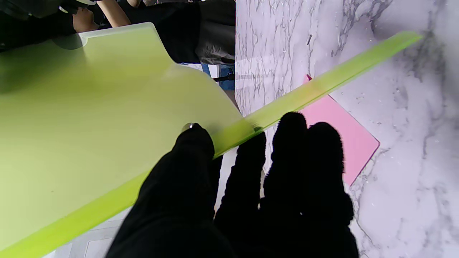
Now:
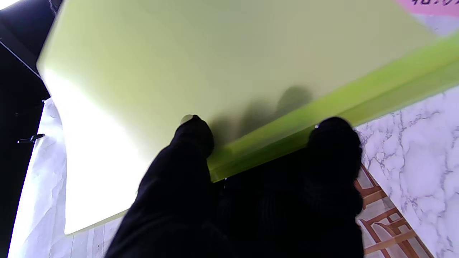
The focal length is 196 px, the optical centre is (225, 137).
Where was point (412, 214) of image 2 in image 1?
out of view
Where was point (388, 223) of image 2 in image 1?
out of view
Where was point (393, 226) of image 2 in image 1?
out of view
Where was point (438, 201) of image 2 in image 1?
out of view
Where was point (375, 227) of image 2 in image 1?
out of view
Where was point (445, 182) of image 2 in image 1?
out of view
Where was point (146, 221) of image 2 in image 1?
on the gripper
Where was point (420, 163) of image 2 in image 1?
out of view
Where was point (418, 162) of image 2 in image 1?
out of view
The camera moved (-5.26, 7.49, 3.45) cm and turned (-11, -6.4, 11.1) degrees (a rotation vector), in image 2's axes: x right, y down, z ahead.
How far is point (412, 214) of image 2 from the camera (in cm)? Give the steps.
Match in image 1: out of view, so can't triangulate
Depth by eye ~ 33.4 cm
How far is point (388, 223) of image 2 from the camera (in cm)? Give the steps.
Match in image 1: out of view, so can't triangulate
Depth by eye ~ 45.5 cm
